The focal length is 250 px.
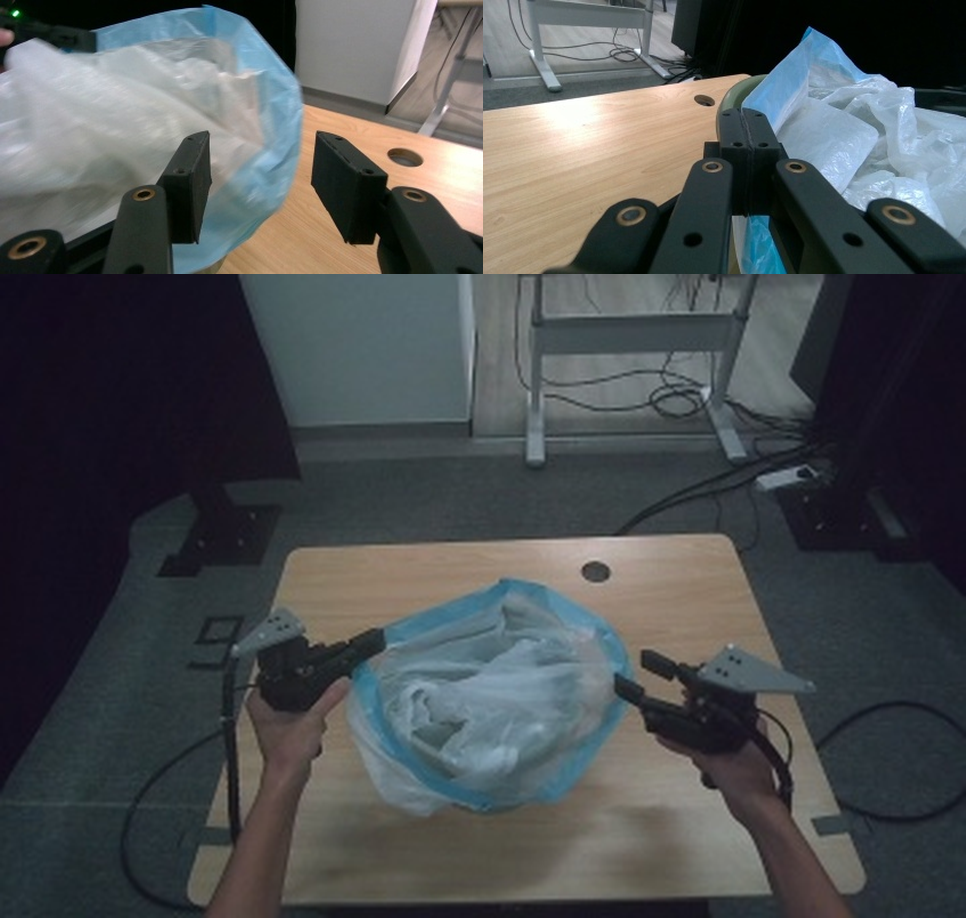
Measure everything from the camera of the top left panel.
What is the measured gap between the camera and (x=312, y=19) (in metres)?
1.717

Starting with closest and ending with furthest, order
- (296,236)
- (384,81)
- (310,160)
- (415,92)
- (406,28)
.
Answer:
(296,236) < (310,160) < (406,28) < (384,81) < (415,92)

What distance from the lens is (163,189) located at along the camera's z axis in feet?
0.225

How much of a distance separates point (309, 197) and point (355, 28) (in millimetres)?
1602

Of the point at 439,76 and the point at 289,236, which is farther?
the point at 439,76

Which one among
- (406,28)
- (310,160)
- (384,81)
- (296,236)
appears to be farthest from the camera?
(384,81)

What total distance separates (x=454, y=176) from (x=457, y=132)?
1.476 m

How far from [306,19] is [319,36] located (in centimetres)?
14.9

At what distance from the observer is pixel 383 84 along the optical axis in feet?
5.420

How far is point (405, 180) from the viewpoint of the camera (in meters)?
0.355

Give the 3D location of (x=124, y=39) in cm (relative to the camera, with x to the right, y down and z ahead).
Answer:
(-11.9, -10.1, 25.4)

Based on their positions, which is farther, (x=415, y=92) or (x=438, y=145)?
(x=415, y=92)

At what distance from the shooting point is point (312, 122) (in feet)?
1.667

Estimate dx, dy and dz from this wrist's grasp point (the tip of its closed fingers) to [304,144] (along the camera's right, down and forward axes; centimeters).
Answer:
(10.7, 0.4, 33.4)

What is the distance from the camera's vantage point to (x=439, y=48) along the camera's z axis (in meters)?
2.732

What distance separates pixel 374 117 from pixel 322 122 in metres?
1.367

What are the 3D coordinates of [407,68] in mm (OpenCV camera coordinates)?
(1240, -503, 1810)

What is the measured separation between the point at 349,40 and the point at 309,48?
289mm

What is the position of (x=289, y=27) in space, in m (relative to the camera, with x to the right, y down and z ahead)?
(0.341, -0.776, 1.734)

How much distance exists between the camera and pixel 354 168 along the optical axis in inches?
2.95

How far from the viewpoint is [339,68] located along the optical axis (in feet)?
5.813

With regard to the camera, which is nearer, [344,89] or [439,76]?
[344,89]

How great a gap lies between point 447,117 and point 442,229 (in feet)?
6.621

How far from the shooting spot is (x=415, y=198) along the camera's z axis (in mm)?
68

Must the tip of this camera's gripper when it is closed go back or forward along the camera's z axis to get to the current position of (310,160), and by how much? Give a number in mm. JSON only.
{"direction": "forward", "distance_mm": 297}

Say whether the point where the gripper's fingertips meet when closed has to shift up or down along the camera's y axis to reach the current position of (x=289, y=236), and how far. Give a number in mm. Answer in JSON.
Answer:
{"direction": "down", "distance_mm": 110}

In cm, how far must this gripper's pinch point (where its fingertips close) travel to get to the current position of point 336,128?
41.4
